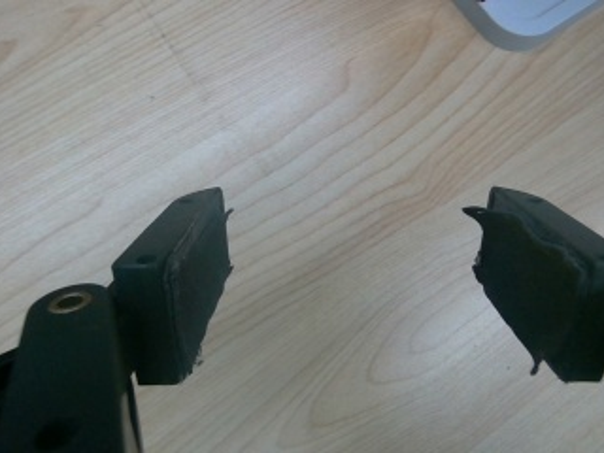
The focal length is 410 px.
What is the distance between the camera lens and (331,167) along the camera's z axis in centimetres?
19.2

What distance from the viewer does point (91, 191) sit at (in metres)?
0.190

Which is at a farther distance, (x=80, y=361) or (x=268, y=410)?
(x=268, y=410)

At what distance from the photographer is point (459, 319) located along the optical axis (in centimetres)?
17.6

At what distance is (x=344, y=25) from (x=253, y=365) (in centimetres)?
17.0

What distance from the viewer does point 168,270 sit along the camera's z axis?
0.075 meters

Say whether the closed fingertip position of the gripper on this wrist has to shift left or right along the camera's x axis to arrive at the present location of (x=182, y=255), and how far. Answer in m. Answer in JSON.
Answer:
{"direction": "left", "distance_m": 0.035}

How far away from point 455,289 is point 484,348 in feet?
0.091

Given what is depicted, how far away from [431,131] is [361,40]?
0.059m

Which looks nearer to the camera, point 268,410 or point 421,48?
point 268,410

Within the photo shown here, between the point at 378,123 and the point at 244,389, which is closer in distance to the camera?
the point at 244,389

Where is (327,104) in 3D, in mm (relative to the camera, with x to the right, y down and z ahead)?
(13, -59, 199)

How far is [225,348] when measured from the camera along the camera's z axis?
0.575ft

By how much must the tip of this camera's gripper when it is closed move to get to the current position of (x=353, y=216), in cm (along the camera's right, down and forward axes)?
(1.2, 0.0, 8.0)

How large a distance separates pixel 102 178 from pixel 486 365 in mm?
189

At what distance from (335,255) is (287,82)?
88mm

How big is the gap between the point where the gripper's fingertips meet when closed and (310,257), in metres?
0.078

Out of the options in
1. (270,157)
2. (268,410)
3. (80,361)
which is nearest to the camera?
(80,361)

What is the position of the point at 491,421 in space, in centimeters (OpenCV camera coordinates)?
(8.0, 8.3, 16.7)

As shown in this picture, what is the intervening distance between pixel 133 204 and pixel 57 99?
6.5cm

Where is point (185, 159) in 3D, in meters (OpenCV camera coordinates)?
(-0.053, -0.031, 0.193)

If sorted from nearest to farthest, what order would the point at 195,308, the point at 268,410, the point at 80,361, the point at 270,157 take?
the point at 80,361 → the point at 195,308 → the point at 268,410 → the point at 270,157

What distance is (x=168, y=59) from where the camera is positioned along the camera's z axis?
20.4cm

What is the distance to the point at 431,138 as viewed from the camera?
194 mm

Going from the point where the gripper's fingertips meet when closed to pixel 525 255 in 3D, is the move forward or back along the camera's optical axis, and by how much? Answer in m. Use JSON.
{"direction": "back", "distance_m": 0.022}

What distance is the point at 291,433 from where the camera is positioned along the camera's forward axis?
167 mm

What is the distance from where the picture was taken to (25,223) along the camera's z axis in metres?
0.187
